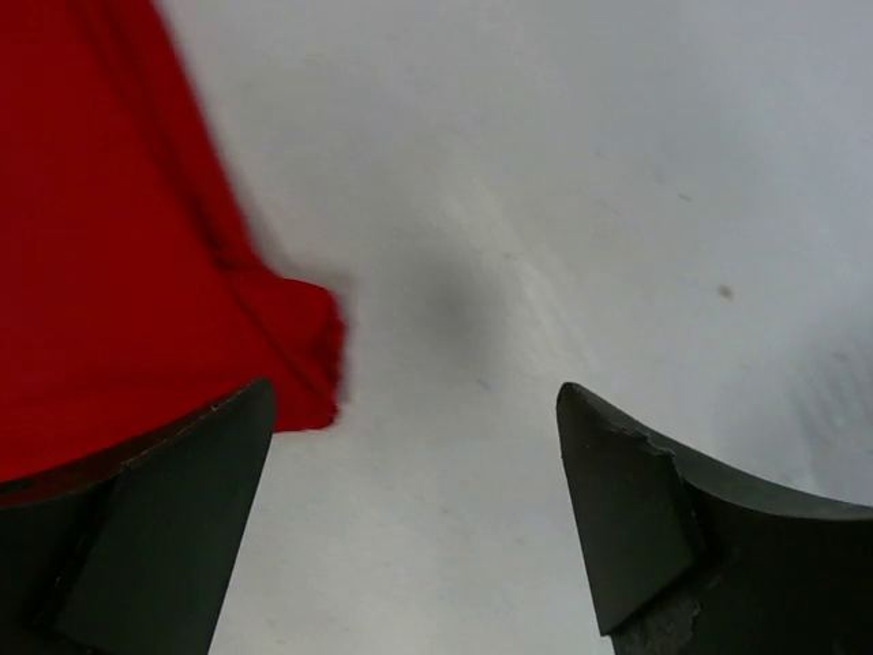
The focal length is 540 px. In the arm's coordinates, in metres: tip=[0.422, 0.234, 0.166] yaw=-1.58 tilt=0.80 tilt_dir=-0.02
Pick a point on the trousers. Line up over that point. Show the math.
Trousers: at (138, 273)
Spot straight below the gripper: (423, 341)
Gap right in the image ≈ -0.149 m
Gap up in the image ≈ 0.037 m
Image right, in the arm's axes = (cos(yaw), sin(yaw)) = (cos(-1.58), sin(-1.58)) = (-0.009, -1.000)
Image up, in the arm's axes = (-sin(yaw), cos(yaw)) = (1.000, -0.009)
Move = gap right × image right + gap up × image up = -0.149 × (-0.009, -1.000) + 0.037 × (1.000, -0.009) = (0.038, 0.149) m
New position = tip + move = (0.422, 0.234) + (0.038, 0.149) = (0.460, 0.383) m
Distance to move = √(0.038² + 0.149²) = 0.154 m
Lined up to begin with (within 0.02 m)? 0.154 ≥ 0.02, so no
